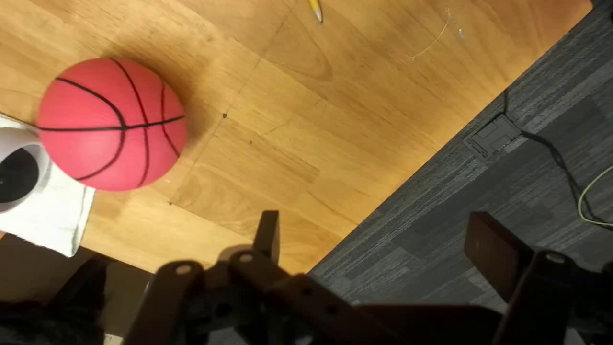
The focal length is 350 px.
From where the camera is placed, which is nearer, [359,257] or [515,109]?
[515,109]

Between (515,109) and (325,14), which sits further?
(515,109)

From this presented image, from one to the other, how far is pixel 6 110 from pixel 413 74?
438mm

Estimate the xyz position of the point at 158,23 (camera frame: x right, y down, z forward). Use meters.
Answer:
(-0.142, -0.143, 0.332)

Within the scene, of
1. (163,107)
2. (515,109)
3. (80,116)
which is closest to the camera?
(80,116)

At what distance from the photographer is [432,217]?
174.7cm

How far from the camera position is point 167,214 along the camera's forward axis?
1.550 feet

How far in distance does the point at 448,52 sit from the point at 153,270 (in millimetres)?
500

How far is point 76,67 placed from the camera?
29.1cm

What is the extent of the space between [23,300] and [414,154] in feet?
2.739

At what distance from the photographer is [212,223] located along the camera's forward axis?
1.585ft

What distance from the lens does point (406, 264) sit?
1.955 metres

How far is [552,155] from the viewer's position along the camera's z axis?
153.2 centimetres

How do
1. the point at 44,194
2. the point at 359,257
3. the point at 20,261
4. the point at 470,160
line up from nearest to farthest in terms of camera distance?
the point at 44,194
the point at 20,261
the point at 470,160
the point at 359,257

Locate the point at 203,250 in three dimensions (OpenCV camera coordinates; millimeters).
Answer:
(-154, 112, 515)

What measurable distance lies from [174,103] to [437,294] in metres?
2.159

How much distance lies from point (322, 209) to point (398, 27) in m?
0.242

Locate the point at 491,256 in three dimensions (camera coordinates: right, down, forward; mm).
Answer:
(73, 33, 141)

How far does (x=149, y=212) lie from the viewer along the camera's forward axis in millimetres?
470

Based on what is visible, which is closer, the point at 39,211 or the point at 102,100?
the point at 102,100

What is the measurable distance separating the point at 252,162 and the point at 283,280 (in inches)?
13.30

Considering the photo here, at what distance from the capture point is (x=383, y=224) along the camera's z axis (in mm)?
1778

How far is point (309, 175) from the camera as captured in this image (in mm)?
440
